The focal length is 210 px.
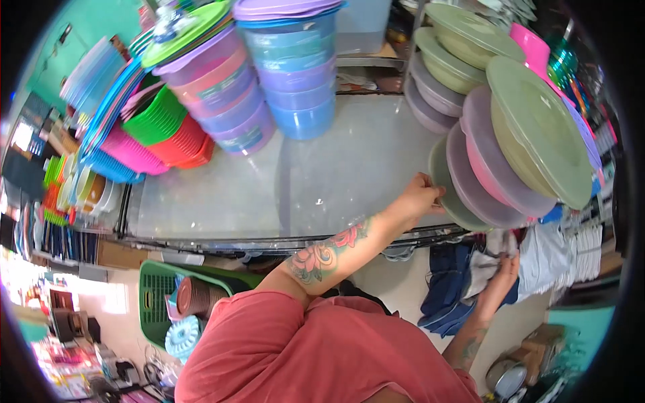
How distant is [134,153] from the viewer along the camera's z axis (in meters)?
0.370

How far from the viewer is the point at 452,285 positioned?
0.997 m

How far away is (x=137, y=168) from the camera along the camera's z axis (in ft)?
1.441

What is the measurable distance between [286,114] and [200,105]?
0.204 m

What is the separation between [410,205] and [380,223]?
0.192ft

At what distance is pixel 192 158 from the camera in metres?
0.457

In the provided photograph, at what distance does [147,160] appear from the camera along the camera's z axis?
41.6 cm

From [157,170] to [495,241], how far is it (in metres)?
0.879

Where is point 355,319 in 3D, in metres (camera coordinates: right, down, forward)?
(0.065, 0.174, 0.271)

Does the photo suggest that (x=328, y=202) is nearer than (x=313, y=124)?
No

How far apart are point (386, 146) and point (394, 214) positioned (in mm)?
474

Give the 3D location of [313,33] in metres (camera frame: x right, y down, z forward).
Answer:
(0.002, -0.247, 0.225)

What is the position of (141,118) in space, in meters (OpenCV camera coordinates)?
(-0.334, -0.166, 0.272)

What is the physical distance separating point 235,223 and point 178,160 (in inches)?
10.02

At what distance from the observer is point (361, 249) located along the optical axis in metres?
0.313

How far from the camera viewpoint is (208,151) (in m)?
0.496

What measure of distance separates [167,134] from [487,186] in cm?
57.0

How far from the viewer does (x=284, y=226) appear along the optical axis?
43.9 cm

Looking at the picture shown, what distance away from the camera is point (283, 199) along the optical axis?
461mm
